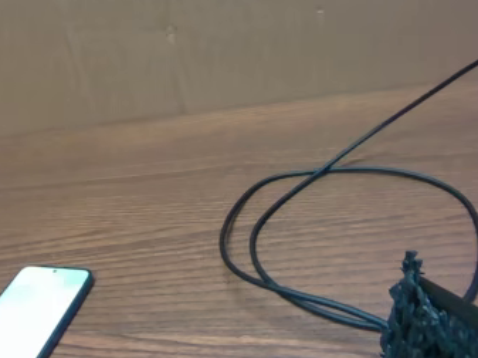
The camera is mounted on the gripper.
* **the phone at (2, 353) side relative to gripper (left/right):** Left
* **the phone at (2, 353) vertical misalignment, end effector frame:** Down by 214 mm
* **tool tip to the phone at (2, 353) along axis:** 161 mm
